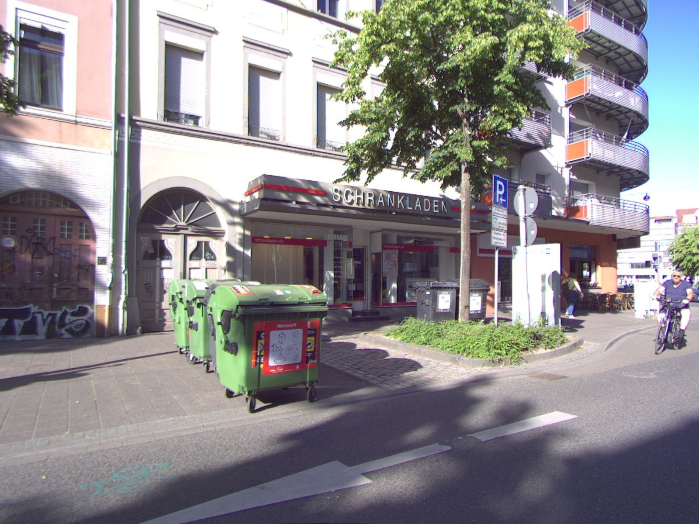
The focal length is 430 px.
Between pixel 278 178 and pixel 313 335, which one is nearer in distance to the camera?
pixel 313 335

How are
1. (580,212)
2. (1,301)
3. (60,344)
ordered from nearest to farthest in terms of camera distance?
(60,344) < (1,301) < (580,212)

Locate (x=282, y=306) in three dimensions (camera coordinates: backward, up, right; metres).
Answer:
(-5.08, -0.51, -0.81)

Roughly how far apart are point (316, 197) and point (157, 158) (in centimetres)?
438

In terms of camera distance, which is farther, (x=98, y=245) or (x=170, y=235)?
(x=170, y=235)

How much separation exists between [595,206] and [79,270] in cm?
2058

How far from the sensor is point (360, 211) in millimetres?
12775

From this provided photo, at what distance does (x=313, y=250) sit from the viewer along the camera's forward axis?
16023 millimetres

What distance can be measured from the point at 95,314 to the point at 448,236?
1262 centimetres

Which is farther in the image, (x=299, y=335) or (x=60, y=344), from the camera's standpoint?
(x=60, y=344)

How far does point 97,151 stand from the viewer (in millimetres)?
10356

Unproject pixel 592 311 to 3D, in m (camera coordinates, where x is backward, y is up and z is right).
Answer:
(-18.40, -1.98, 10.04)

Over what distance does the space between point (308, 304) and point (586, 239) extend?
21214 mm

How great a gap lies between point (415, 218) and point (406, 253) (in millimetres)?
10976

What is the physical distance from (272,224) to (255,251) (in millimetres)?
2077

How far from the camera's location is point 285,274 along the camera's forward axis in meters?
15.6

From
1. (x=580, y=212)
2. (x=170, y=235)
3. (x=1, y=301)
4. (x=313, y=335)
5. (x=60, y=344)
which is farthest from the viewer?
(x=580, y=212)

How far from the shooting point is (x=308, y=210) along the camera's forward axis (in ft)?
39.3

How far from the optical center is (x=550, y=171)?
67.5ft

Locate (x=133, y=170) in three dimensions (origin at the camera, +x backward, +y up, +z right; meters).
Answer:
(-10.85, 2.27, -5.59)

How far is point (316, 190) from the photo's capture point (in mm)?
12238

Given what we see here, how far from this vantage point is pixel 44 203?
9.93m

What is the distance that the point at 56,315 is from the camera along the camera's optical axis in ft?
33.0
